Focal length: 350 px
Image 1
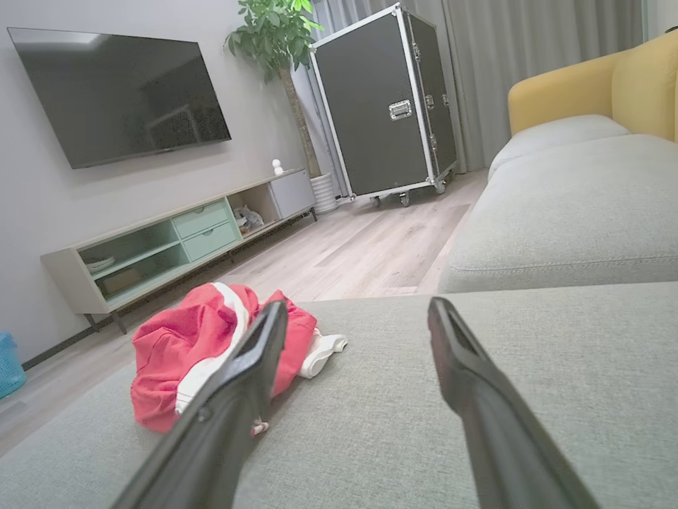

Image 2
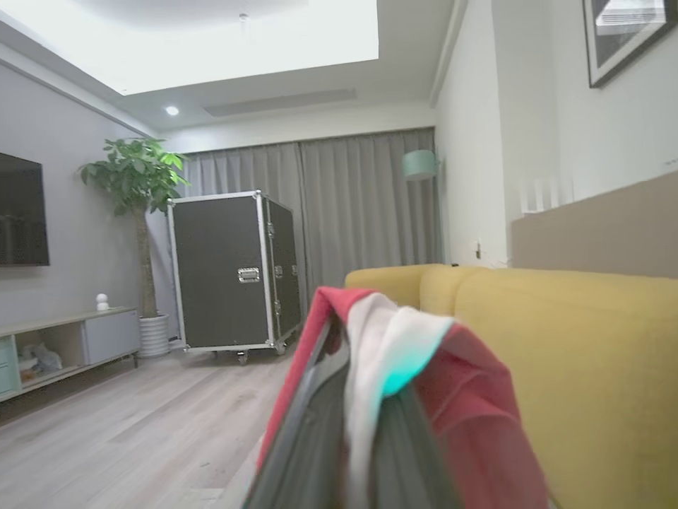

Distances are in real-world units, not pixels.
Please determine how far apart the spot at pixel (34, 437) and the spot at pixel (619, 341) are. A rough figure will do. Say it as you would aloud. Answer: Two thousand three hundred four millimetres.
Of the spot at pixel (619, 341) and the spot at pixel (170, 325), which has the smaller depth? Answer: The spot at pixel (619, 341).
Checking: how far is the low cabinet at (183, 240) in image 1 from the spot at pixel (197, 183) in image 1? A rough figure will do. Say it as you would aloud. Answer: Six hundred ninety-five millimetres.
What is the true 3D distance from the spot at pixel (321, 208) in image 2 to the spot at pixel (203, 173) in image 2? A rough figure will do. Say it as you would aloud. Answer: One thousand three hundred thirty-one millimetres.
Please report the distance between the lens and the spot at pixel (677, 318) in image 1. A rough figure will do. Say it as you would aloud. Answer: Two hundred sixty-seven millimetres.
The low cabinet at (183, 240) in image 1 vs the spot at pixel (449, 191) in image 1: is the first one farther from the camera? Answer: No.
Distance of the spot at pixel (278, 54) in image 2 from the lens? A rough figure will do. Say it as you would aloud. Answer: Two thousand seven hundred twenty millimetres.
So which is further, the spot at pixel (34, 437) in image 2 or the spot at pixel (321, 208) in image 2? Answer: The spot at pixel (321, 208) in image 2.
